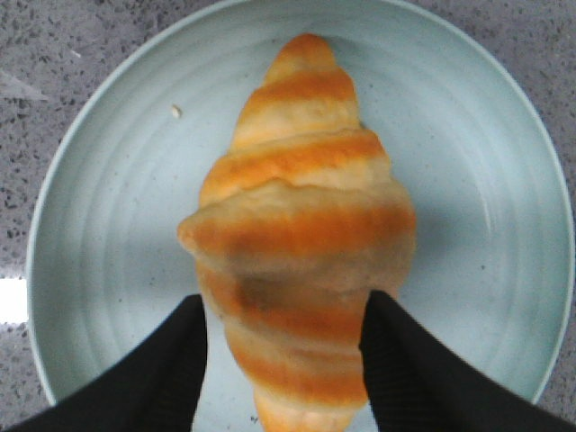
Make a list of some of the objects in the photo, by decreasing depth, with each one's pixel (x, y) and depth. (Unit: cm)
light green plate: [491, 275]; 19.1 cm
golden brown croissant: [304, 214]; 12.8 cm

